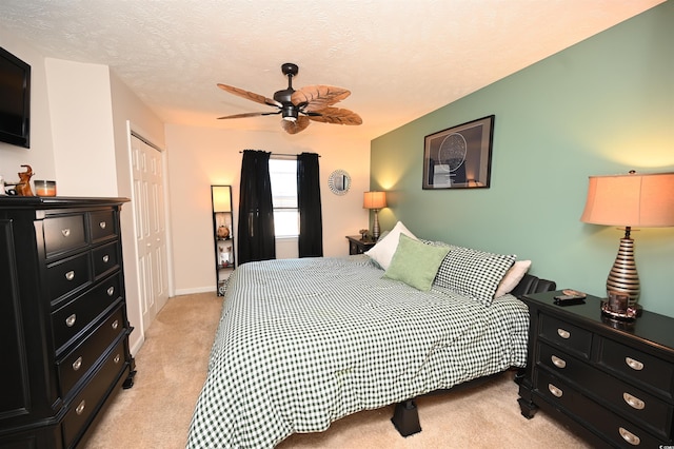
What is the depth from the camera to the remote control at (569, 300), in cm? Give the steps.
Edge pixels: (554, 299), (585, 302)
Physical size parallel to the image plane ≈ 18.8 cm
Size in the image = √((585 - 554)² + (302 - 299)²) = 31 px
Focal length ≈ 290 px
Depth = focal length × physical size / size in the image = 290 × 18.8 / 31 = 175.9 cm
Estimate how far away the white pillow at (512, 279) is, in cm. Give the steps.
Edge pixels: (525, 259), (496, 298)
Physical size parallel to the image plane ≈ 36.8 cm
Size in the image = √((525 - 496)² + (298 - 259)²) = 49 px
Depth = focal length × physical size / size in the image = 290 × 36.8 / 49 = 217.8 cm
